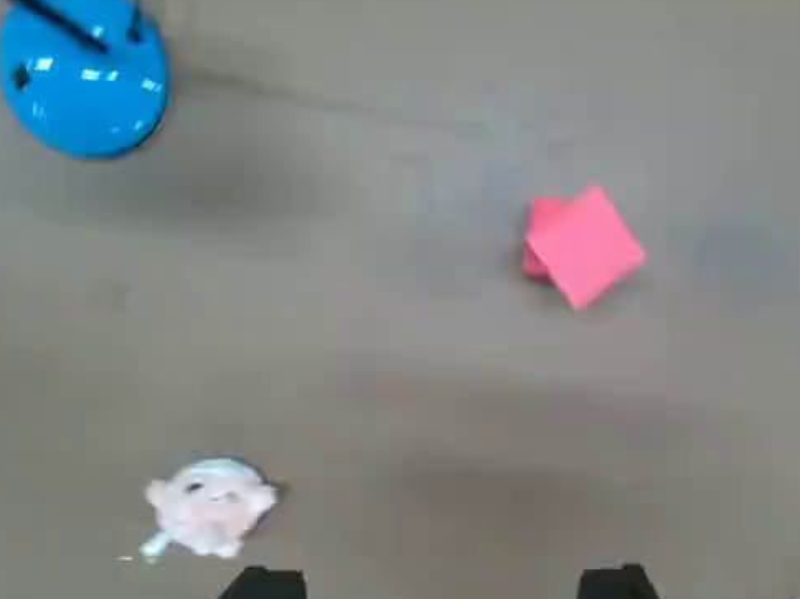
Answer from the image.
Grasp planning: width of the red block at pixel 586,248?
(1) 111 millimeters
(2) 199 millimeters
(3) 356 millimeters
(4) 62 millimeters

4

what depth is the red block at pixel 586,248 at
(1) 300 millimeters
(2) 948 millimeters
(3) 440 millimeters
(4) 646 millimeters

3

